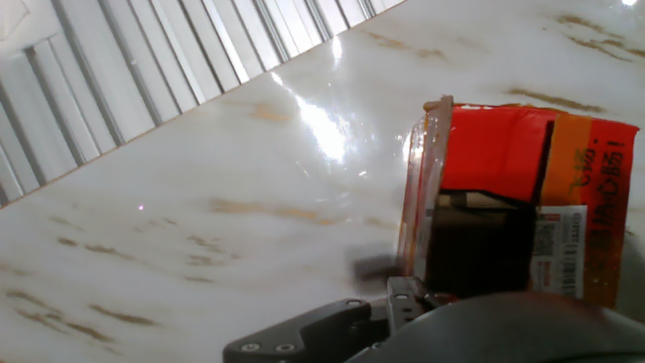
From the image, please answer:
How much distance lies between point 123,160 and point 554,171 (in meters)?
0.38

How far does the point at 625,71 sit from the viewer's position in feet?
1.36

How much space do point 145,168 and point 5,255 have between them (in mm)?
170

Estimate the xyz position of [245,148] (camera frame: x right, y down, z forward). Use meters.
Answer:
(-0.081, -0.034, 0.439)

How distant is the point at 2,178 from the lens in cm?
45.6

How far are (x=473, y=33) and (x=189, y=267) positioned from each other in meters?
0.35

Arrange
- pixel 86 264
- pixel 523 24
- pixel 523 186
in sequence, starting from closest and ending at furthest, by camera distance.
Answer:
pixel 523 186 < pixel 523 24 < pixel 86 264

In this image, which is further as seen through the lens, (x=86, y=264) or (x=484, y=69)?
(x=86, y=264)

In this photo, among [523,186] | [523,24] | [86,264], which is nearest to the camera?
[523,186]

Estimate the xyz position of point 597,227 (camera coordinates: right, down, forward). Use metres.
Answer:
(0.164, 0.027, 0.280)

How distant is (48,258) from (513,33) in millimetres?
497

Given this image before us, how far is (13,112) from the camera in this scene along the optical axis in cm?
45.4

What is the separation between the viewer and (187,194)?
0.44 metres

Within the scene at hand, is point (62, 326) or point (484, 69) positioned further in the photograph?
point (62, 326)

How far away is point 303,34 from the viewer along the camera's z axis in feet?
1.43

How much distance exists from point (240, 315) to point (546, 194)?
302 mm

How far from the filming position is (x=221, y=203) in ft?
1.45

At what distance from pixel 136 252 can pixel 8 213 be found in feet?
0.45

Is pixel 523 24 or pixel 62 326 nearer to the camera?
pixel 523 24

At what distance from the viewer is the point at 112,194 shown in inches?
17.69

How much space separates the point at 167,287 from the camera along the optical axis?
1.470ft

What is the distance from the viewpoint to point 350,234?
17.14 inches

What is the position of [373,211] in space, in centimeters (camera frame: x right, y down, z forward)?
(4.2, 2.6, 43.3)
